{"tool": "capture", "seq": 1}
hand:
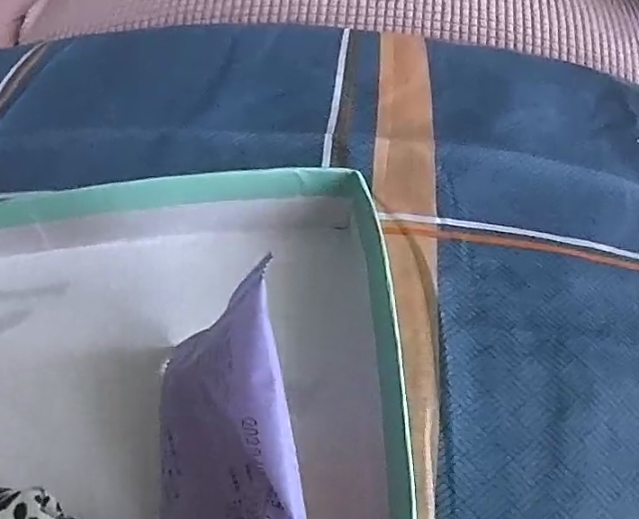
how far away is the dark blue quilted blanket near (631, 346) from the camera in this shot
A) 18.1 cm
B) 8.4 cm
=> A
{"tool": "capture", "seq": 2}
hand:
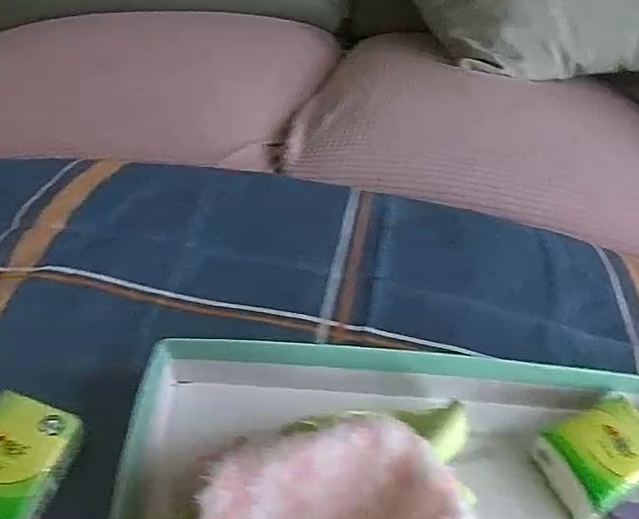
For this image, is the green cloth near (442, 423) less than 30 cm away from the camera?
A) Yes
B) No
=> A
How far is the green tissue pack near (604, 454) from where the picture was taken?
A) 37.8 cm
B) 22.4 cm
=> B
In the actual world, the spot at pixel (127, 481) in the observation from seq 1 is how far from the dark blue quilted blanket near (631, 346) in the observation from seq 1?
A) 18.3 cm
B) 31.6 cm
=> A
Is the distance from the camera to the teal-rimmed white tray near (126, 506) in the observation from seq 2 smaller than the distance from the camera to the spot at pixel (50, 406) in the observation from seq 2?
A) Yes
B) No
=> A
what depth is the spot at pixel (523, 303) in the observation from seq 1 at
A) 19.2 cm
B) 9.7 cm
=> A
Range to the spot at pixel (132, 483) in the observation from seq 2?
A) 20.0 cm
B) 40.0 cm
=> A
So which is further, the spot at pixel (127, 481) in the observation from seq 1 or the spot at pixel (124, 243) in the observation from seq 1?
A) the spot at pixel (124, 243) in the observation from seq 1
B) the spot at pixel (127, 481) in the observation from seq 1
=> A
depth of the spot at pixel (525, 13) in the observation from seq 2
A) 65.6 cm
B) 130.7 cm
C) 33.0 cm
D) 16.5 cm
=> A
